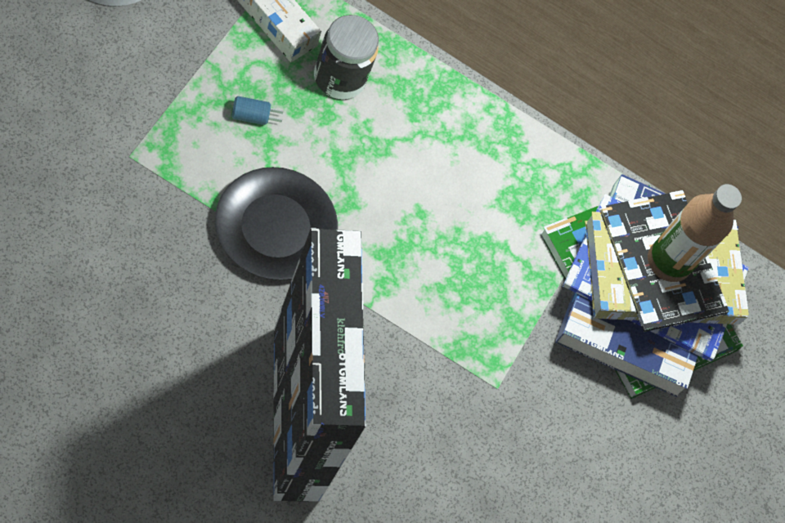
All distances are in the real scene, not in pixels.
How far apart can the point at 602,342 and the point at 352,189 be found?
1.236 ft

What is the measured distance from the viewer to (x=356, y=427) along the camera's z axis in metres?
1.529

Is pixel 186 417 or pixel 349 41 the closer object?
pixel 186 417

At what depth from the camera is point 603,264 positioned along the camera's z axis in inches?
74.45

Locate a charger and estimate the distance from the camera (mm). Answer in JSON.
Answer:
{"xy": [253, 110], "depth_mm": 1961}

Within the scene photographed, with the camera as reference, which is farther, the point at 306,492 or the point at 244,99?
the point at 244,99

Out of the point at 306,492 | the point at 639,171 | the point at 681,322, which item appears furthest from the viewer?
the point at 639,171

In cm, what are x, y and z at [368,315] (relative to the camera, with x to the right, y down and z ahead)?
(-3.0, 6.7, 190.5)

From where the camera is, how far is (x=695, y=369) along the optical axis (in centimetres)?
196.5

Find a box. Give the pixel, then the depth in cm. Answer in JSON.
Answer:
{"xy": [319, 366], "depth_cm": 154.1}

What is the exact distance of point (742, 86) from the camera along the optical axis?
3.246m

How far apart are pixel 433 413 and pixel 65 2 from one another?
725 mm

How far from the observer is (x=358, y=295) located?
1581 millimetres

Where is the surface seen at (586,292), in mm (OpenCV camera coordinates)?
(244, 40, 1904)

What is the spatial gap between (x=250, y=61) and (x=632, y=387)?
25.90 inches

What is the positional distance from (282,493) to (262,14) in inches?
25.60

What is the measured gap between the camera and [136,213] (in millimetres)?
1897

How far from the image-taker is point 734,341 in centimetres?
197.1

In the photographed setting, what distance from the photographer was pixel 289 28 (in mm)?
2001
